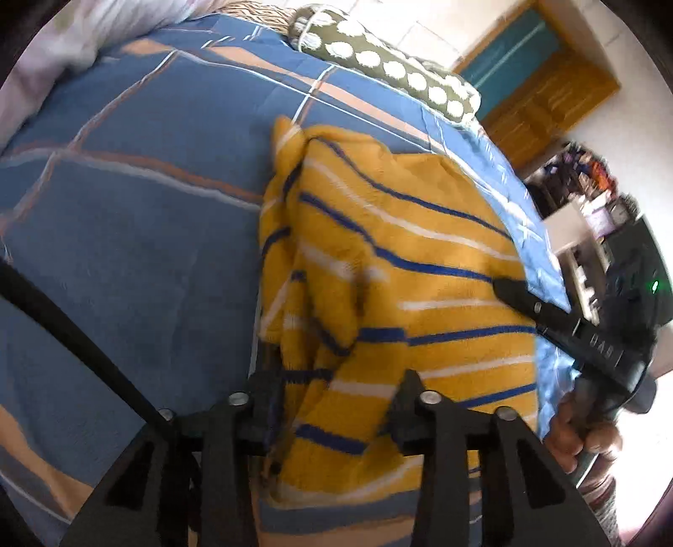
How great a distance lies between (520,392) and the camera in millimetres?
123

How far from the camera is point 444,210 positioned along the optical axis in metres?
0.153

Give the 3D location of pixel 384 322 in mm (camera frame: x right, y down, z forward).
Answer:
(18, 14, 93)

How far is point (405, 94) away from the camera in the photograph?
0.375 meters

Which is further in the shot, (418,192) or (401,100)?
(401,100)

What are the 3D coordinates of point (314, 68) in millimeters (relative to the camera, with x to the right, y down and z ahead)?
(-28, -304, 275)

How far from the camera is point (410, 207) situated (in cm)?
14.1

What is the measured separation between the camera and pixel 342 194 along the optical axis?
12.2cm

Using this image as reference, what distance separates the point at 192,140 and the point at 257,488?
218mm

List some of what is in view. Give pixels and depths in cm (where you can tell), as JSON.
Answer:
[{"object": "blue plaid bedspread", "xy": [126, 219], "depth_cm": 10.7}, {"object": "pale pink blanket", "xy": [55, 51]}, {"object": "small yellow sweater", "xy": [391, 269]}, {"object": "wooden cabinet", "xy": [543, 84]}]

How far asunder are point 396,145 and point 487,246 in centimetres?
18.3

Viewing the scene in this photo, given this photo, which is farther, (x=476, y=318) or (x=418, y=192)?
(x=418, y=192)

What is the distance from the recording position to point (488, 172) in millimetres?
403

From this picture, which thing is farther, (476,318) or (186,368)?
(476,318)

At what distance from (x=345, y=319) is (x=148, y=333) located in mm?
91

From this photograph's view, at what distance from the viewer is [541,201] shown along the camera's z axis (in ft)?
5.163

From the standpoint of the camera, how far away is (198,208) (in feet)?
0.438

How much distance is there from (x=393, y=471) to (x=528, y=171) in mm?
2688
